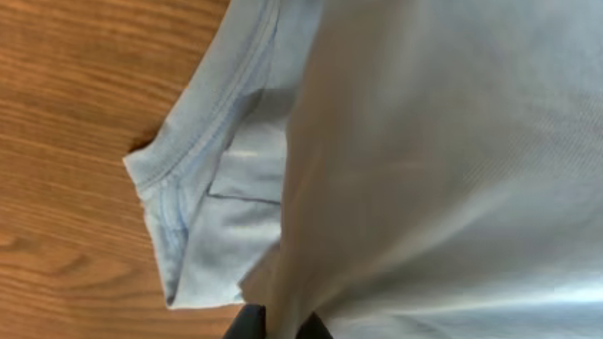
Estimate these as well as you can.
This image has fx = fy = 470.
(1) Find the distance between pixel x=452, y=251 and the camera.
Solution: 0.204 meters
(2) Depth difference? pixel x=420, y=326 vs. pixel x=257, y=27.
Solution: 0.040 meters
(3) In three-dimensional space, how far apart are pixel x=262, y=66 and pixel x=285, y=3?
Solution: 0.027 meters
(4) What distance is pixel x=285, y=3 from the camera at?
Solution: 0.183 meters
